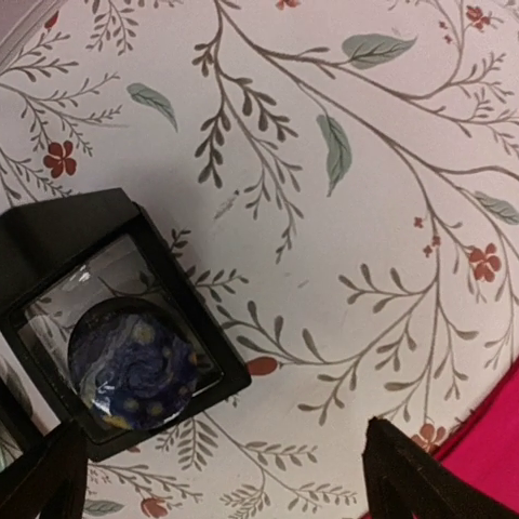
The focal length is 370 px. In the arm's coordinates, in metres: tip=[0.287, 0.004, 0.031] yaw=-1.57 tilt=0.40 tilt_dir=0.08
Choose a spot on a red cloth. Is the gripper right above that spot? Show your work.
Red cloth: at (511, 453)
Going straight down, the gripper lands at: (228, 398)
Offset right in the image: about 0.133 m
Offset up in the image: about -0.043 m
Image right, in the arm's axes = (cos(yaw), sin(yaw)) = (cos(-1.57), sin(-1.57)) = (0.001, -1.000)
Image up, in the arm's axes = (-sin(yaw), cos(yaw)) = (1.000, 0.001)
Move = offset right * image right + offset up * image up = 0.133 * (0.001, -1.000) + (-0.043) * (1.000, 0.001) = (-0.043, -0.133) m
Goal = tip + move = (0.287, 0.004) + (-0.043, -0.133) = (0.244, -0.129) m
Length of the move = sqrt((-0.043)^2 + (-0.133)^2) = 0.140 m
Lined up (within 0.02 m)? 0.140 >= 0.02, so no
